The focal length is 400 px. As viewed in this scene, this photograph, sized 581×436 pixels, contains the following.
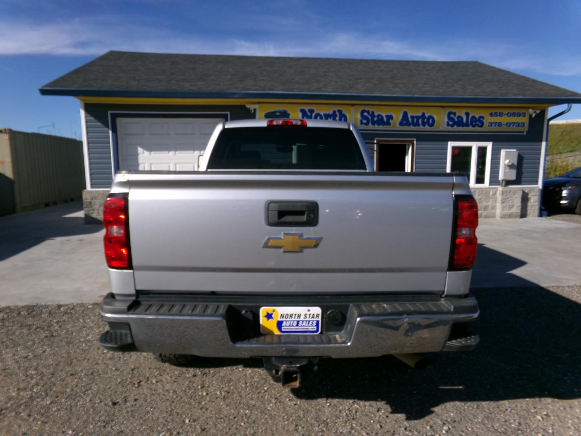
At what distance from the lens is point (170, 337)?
232 cm

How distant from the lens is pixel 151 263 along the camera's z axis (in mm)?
2391

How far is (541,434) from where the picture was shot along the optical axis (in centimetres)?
253

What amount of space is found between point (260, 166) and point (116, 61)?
11.3 meters

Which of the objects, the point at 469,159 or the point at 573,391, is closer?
the point at 573,391

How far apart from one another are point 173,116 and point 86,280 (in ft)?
20.7

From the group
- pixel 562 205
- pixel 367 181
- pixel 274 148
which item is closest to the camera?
pixel 367 181

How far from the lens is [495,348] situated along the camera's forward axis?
3672mm

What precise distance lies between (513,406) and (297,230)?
203 cm

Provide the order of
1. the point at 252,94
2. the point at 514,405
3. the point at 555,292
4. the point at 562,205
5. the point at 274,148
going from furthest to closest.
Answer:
the point at 562,205, the point at 252,94, the point at 555,292, the point at 274,148, the point at 514,405

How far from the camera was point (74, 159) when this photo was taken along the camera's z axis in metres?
16.8

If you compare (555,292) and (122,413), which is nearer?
(122,413)

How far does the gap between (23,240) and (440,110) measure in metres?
10.9

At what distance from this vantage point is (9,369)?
328 cm

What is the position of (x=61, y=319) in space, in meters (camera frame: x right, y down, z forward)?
(-2.46, 1.09, 4.30)

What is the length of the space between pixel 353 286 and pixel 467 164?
427 inches

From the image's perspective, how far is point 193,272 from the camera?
2418mm

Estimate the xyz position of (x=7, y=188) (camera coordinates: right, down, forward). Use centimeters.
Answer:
(-872, -90, 1236)

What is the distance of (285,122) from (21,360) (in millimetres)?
3141

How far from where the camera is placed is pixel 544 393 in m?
2.99

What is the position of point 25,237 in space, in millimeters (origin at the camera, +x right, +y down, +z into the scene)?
(-5828, 422, 8812)

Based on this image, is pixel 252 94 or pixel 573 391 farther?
pixel 252 94

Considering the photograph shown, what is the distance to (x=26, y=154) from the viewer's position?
1316 centimetres
